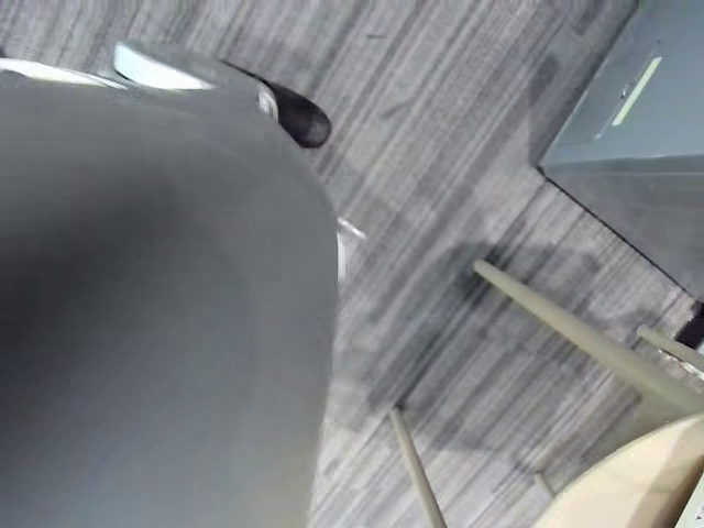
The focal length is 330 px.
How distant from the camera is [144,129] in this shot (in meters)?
0.101

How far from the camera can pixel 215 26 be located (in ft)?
1.812

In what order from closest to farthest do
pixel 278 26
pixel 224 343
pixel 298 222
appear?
pixel 224 343
pixel 298 222
pixel 278 26

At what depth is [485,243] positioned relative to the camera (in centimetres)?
66.1

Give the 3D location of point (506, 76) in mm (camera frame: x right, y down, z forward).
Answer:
(268, -363, 621)

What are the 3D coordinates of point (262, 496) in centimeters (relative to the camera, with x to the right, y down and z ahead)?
(-2.2, 5.0, 7.4)

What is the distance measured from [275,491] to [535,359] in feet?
2.552

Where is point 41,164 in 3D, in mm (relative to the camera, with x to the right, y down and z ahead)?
(-66, -22, 68)

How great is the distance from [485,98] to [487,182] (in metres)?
0.150

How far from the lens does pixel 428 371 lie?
712mm

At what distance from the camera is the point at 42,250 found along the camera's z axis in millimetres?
47

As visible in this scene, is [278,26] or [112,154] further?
[278,26]

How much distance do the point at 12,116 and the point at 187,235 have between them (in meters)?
0.059

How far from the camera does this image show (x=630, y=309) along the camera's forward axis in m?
0.712

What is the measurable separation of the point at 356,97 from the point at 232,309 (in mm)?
598

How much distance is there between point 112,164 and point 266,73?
58.4 centimetres

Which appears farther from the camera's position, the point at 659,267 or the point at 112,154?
the point at 659,267

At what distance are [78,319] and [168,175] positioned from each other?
0.052 meters

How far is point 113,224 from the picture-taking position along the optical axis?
0.200ft

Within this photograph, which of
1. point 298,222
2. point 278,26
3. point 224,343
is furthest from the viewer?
point 278,26

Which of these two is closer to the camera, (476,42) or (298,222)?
(298,222)

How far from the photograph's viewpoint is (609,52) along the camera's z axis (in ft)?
2.039

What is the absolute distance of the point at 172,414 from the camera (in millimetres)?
56
